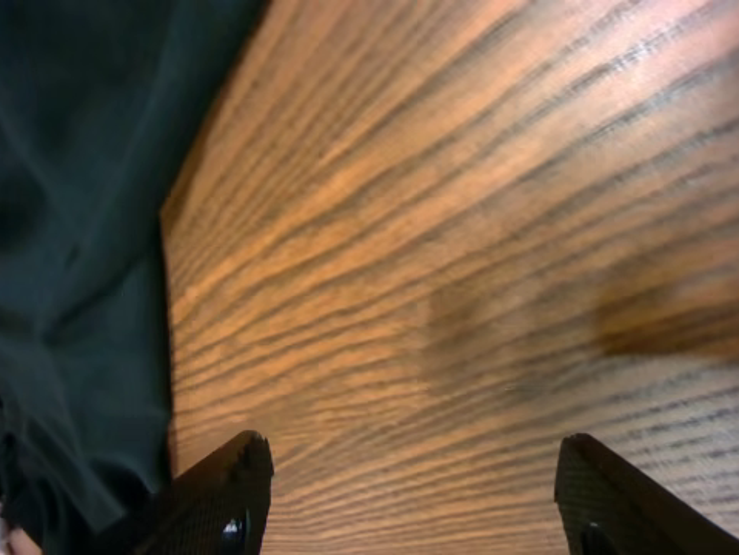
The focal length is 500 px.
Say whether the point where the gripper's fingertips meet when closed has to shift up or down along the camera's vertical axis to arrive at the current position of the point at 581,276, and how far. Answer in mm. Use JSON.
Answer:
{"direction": "up", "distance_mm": 35}

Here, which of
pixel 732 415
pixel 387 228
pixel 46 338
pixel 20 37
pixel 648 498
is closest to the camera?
pixel 648 498

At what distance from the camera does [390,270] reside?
0.133 meters

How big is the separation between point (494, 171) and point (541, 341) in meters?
0.041

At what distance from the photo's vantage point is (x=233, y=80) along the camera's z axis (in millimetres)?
143

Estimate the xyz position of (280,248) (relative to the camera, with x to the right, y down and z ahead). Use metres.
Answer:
(-0.027, -0.009, 0.157)

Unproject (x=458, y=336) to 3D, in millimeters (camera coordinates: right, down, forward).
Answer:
(23, 15, 128)

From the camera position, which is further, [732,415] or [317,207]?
[317,207]

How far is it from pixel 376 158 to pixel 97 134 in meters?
0.107

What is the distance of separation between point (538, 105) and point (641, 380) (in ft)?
0.202

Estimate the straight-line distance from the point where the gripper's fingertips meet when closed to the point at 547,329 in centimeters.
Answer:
4.3

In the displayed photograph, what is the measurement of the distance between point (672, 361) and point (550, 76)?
6.2 centimetres

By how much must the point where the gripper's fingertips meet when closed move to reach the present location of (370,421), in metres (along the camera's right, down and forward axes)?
(-0.008, 0.012, 0.067)

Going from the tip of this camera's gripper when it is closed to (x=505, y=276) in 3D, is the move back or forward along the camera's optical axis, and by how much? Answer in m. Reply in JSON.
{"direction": "forward", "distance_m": 0.019}

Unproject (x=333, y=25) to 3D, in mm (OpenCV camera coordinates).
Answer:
(-8, -59, 116)

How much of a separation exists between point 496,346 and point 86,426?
0.751ft

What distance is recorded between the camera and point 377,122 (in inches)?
4.68

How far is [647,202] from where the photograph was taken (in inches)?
3.51

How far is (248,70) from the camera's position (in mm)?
138

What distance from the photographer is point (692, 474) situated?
0.103 metres

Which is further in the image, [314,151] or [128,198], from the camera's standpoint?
[128,198]

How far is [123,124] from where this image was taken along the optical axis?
0.545 feet

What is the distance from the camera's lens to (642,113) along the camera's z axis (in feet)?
0.277

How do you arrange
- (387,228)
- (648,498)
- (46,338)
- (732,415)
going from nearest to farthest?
(648,498) → (732,415) → (387,228) → (46,338)

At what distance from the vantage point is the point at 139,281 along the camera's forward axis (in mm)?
203

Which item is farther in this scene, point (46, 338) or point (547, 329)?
point (46, 338)

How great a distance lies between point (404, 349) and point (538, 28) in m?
0.086
